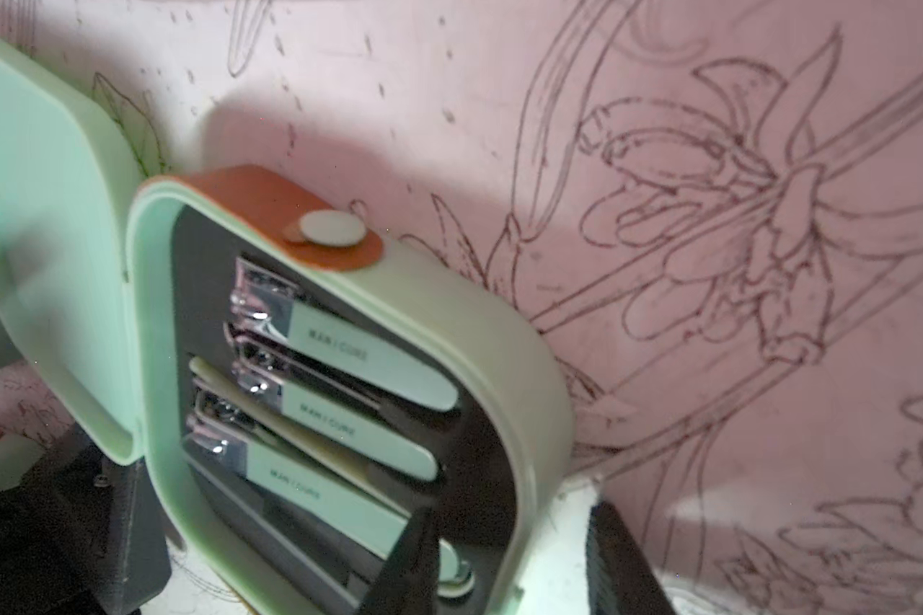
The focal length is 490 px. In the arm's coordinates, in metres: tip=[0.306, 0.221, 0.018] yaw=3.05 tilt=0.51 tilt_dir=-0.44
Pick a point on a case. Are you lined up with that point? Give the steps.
Case: pixel (138, 296)
Spot straight below the gripper: (517, 535)
Error right in the image ≈ -0.095 m
Error up in the image ≈ 0.033 m
Image right, in the arm's axes = (cos(yaw), sin(yaw)) = (cos(3.05), sin(3.05)) = (-0.996, 0.091)
Image up, in the arm's axes = (-sin(yaw), cos(yaw)) = (-0.091, -0.996)
Move = error right * image right + error up * image up = -0.095 * (-0.996, 0.091) + 0.033 * (-0.091, -0.996) = (0.092, -0.042) m
Goal = tip + move = (0.306, 0.221) + (0.092, -0.042) = (0.398, 0.179) m
Distance to move = sqrt(0.092^2 + (-0.042)^2) = 0.101 m
Lined up (within 0.02 m)? 0.101 >= 0.02, so no
